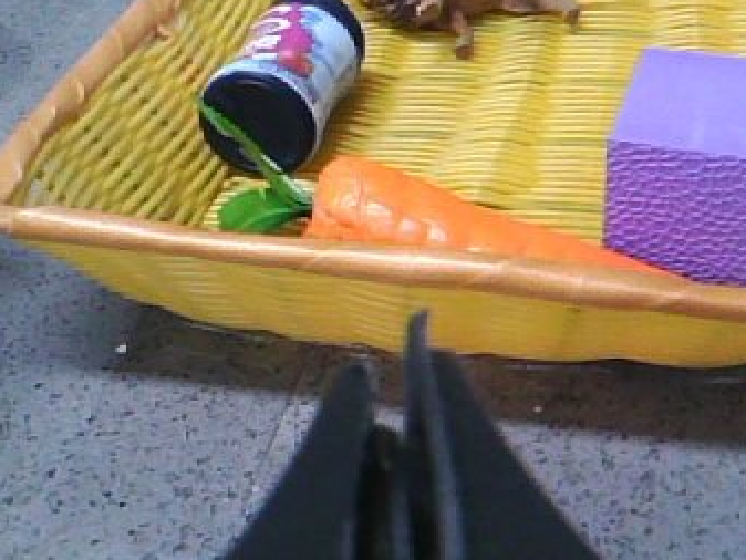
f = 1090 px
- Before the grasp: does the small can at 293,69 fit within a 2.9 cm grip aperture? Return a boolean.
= false
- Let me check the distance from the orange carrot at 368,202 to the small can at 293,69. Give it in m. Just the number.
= 0.083
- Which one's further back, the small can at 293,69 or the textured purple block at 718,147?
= small can
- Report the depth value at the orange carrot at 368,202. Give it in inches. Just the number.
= 13.5
